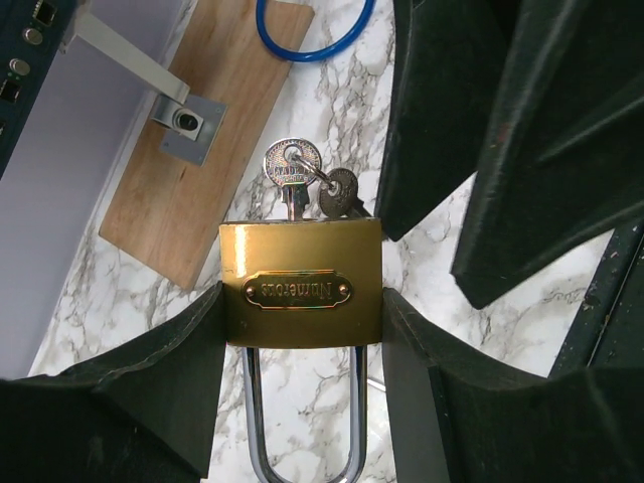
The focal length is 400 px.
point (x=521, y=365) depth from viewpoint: 0.398 metres
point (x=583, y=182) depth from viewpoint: 0.089 metres
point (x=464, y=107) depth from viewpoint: 0.142 metres
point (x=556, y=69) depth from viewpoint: 0.077 metres
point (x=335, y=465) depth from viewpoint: 0.454 metres
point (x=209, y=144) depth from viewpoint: 0.581 metres
